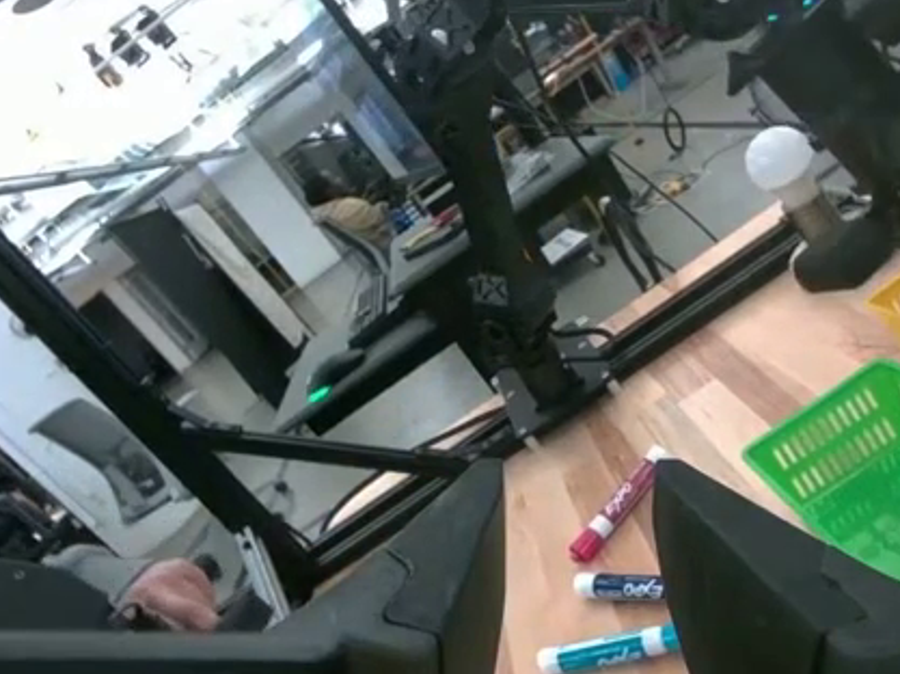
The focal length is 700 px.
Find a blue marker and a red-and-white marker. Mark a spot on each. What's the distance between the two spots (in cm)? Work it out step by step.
Blue marker: pixel (598, 653), depth ≈ 45.4 cm
Red-and-white marker: pixel (635, 487), depth ≈ 57.9 cm
Gap across the image ≈ 9.8 cm
Depth gap = 57.9 - 45.4 = 12.5 cm
Distance = sqrt(gap across the image^2 + depth gap^2) = sqrt(9.8^2 + 12.5^2) = 15.9 cm
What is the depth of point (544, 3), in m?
0.481
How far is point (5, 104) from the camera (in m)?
3.561
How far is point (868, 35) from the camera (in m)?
0.390
